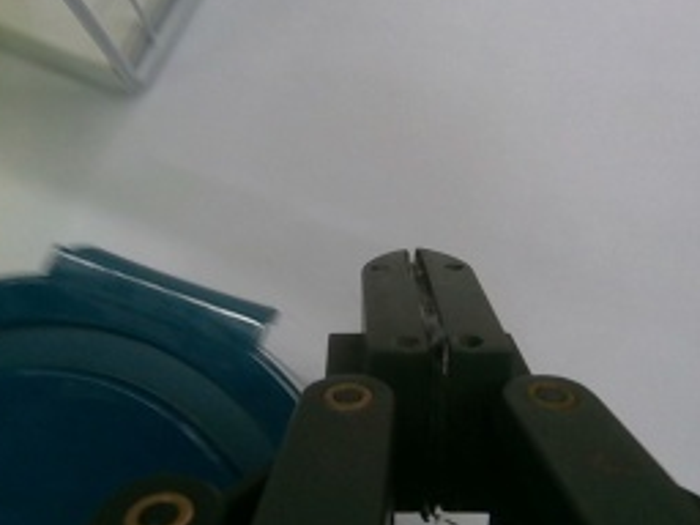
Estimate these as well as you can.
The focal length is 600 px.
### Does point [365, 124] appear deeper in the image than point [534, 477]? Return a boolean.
true

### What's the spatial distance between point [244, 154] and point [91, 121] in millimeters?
57 mm

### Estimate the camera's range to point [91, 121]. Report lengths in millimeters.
213 mm

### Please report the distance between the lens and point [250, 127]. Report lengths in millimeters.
211 mm

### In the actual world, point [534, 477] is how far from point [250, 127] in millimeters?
173 mm

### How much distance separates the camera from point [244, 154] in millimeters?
209 mm

